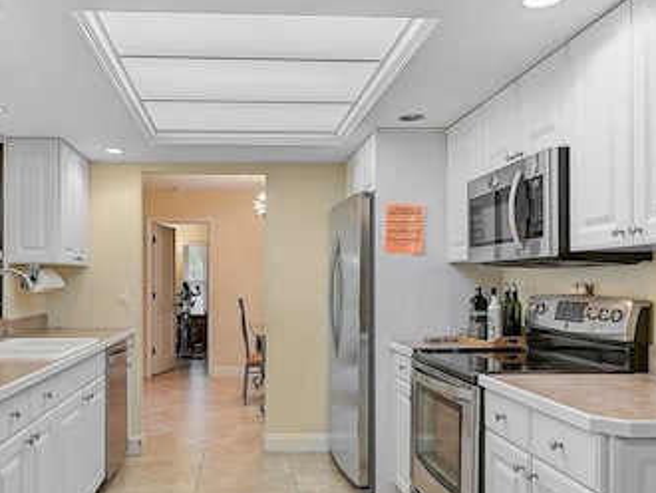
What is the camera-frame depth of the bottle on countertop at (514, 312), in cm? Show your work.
Opposite edges: (513, 282), (513, 336)
Physical size across the line of sight: about 28.8 cm
Size in the image = 336 - 282 = 54 px
Focal length: about 650 px
Depth = focal length * physical size / size in the image = 650 * 28.8 / 54 = 346.7 cm
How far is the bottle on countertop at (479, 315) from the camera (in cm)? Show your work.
Opposite edges: (480, 285), (475, 337)
Physical size across the line of sight: about 30.2 cm
Size in the image = sqrt((480 - 475)^2 + (337 - 285)^2) = 52 px
Depth = focal length * physical size / size in the image = 650 * 30.2 / 52 = 377.5 cm
